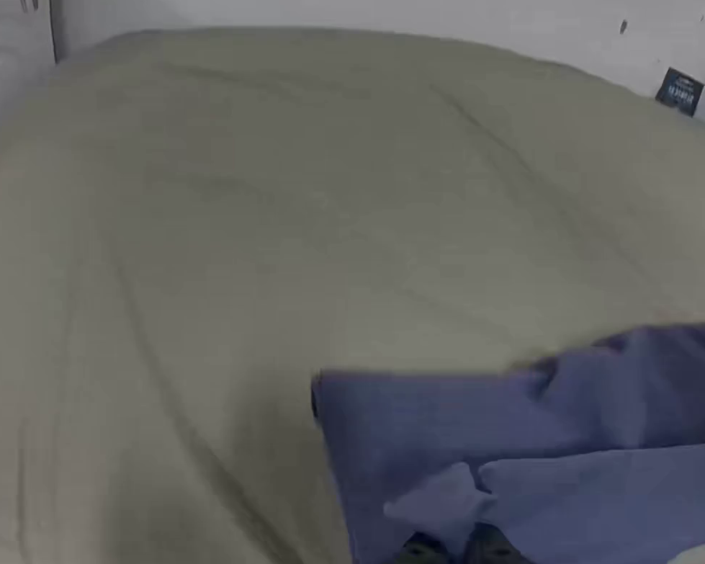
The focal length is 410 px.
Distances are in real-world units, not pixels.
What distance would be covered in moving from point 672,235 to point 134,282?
1.555 ft

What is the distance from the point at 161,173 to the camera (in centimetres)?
33.2

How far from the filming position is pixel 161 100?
1.524 ft

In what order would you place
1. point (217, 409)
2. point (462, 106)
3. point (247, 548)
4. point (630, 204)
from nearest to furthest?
point (247, 548), point (217, 409), point (630, 204), point (462, 106)

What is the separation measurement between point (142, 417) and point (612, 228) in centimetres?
38.4

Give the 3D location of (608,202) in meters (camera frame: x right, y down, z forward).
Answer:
(0.252, -0.091, 0.355)

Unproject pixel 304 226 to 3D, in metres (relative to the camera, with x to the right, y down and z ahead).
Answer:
(-0.034, -0.038, 0.283)

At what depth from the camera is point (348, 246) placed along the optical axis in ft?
0.884

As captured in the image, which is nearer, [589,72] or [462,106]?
[462,106]

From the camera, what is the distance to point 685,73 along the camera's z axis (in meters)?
0.932

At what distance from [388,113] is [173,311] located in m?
0.323

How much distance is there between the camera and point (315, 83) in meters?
0.505

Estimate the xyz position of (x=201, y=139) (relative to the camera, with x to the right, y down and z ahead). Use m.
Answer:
(-0.151, -0.140, 0.378)

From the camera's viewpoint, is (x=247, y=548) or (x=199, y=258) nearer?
(x=247, y=548)

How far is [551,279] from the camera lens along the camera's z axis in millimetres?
260

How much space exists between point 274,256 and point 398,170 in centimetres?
14.4

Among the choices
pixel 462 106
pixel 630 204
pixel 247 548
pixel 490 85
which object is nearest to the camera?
pixel 247 548

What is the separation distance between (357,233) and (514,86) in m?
0.536

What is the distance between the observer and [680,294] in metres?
0.265

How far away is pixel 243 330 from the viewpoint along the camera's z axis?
0.718 ft

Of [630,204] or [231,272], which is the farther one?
[630,204]

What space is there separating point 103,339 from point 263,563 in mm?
153

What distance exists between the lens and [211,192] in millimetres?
310
